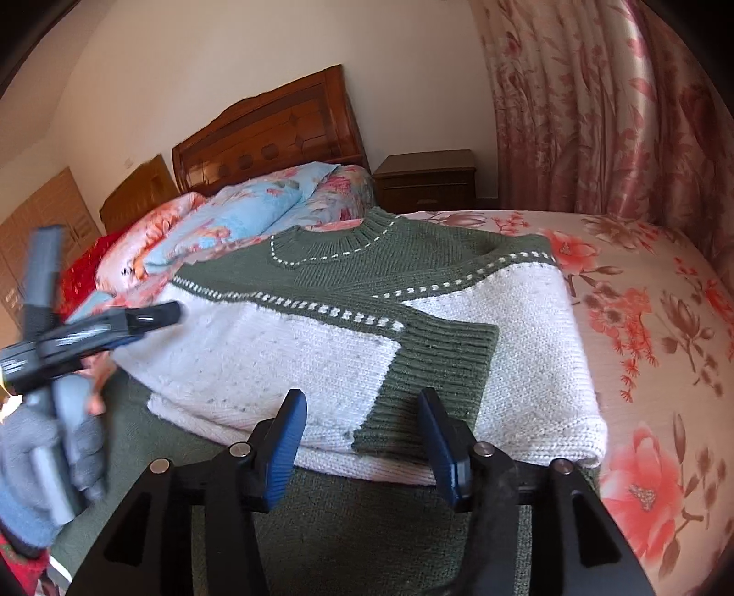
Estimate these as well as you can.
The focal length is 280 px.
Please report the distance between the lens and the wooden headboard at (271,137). 131.2 centimeters
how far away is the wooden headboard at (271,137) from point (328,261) 153.8 centimeters
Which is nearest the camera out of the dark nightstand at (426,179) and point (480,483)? point (480,483)
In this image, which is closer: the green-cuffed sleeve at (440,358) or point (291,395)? point (291,395)
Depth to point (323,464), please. 12.0 centimeters
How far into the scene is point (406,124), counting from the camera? 120.5 centimeters
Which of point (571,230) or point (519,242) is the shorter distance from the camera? point (519,242)
